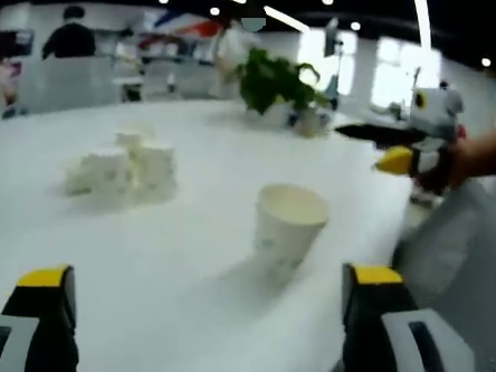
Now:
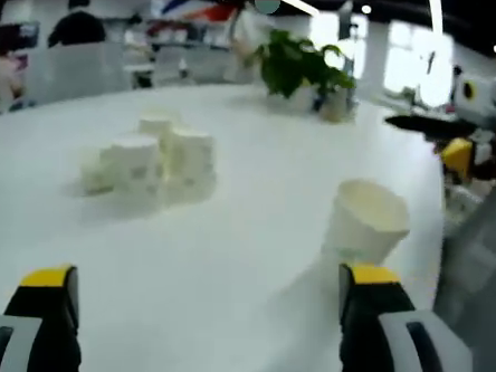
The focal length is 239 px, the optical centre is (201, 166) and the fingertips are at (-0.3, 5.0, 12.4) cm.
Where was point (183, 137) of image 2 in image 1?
[148, 149]
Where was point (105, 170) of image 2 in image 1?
[86, 174]
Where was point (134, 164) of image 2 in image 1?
[106, 169]
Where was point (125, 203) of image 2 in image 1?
[99, 203]
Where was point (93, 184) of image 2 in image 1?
[75, 186]
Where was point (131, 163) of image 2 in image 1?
[104, 168]
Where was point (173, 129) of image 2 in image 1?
[142, 141]
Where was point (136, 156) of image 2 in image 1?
[108, 163]
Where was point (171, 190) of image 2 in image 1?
[139, 194]
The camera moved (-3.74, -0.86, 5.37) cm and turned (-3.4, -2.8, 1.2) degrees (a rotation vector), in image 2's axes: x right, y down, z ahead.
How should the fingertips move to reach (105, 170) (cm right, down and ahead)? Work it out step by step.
In image 1: (86, 174)
Lens distortion: small
Corrected for the turn = (86, 174) rotated by (3.4, 2.8, -1.2) degrees = (100, 162)
Parallax in y = 162 - 170 = -8 px, too small to triangulate
Depth: about 26.0 cm
Right of the camera: about -11.1 cm
Down from the camera: about 0.4 cm
From the fingertips = (right, down, depth) - fingertips = (-11.1, 0.4, 26.0) - (-0.3, 5.0, 12.4) = (-10.8, -4.6, 13.6) cm
Between the fingers? no
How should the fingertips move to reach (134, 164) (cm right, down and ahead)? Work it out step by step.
In image 1: (106, 169)
Lens distortion: too large to triangulate
Depth: about 23.8 cm
Right of the camera: about -6.9 cm
Down from the camera: about -0.2 cm
From the fingertips = (right, down, depth) - fingertips = (-6.9, -0.2, 23.8) - (-0.3, 5.0, 12.4) = (-6.6, -5.2, 11.4) cm
Between the fingers? no
